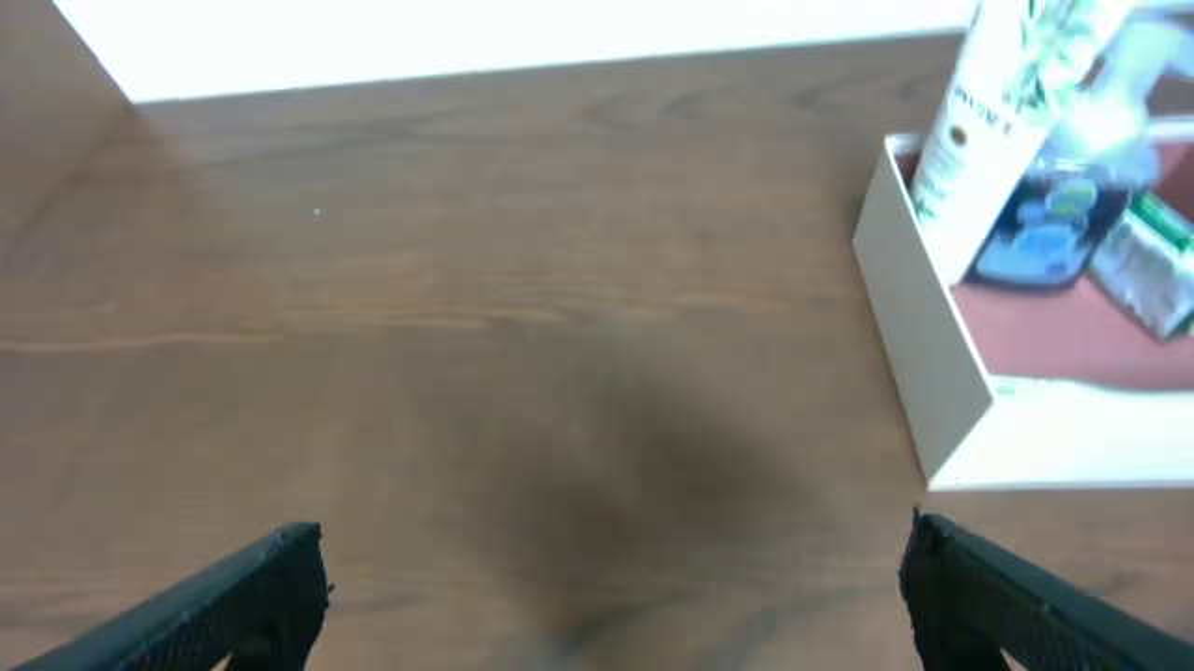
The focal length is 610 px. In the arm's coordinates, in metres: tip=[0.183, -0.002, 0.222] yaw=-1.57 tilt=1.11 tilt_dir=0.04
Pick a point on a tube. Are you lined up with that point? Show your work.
Tube: pixel (987, 112)
Spot straight below the gripper: below the image
Offset right in the image ≈ 0.180 m
Offset up in the image ≈ 0.235 m
Image right, in the arm's axes = (cos(yaw), sin(yaw)) = (cos(-1.57), sin(-1.57)) = (0.001, -1.000)
Image up, in the arm's axes = (-sin(yaw), cos(yaw)) = (1.000, 0.001)
Move = offset right × image right + offset up × image up = 0.180 × (0.001, -1.000) + 0.235 × (1.000, 0.001) = (0.235, -0.180) m
Goal = tip + move = (0.183, -0.002) + (0.235, -0.180) = (0.418, -0.182) m
Length of the move = √(0.235² + (-0.180)²) = 0.296 m
Lined up (within 0.02 m)? 0.296 ≥ 0.02, so no
